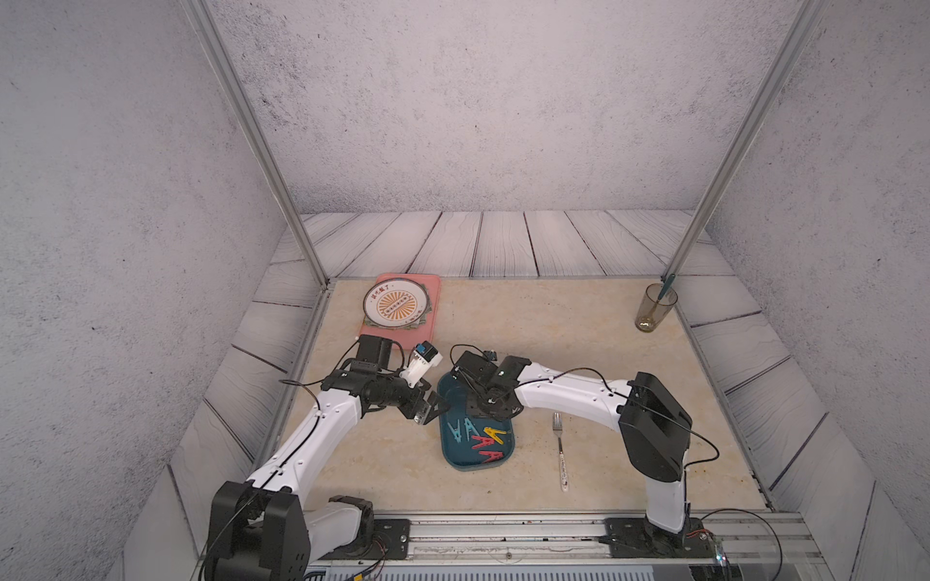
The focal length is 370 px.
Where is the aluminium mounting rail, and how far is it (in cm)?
(561, 538), 75.9 cm
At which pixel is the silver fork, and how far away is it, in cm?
(558, 428), 90.5 cm
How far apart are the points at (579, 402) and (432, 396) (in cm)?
30.8
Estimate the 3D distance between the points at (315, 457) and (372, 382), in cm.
16.0
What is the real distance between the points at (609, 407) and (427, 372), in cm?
36.7
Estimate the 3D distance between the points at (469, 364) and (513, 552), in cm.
39.7
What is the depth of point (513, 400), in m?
0.617
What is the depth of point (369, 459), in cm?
86.0
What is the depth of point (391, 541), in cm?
74.2
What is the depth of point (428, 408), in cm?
71.8
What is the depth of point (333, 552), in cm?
73.2
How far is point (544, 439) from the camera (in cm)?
88.7
